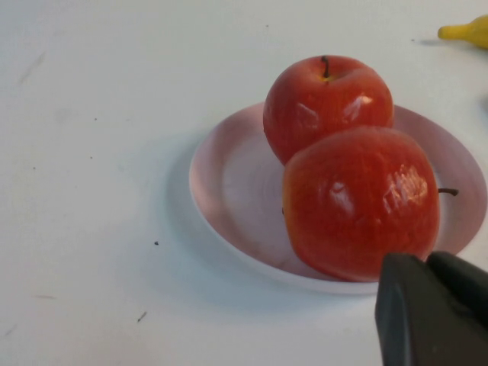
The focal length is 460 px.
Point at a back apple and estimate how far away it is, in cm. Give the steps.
Pixel: (324, 95)
Edge pixels: (263, 122), (383, 80)
Span in the image = √((383 - 263)² + (122 - 80)²) = 127 px
Actual span ≈ 7.6 cm
Distance = focal length · actual span / span in the image = 460 · 7.6 / 127 = 27.5 cm
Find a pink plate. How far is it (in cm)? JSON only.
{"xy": [236, 171], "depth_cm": 32.5}
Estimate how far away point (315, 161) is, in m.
0.224
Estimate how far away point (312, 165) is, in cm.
22.3
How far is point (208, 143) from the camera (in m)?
0.325
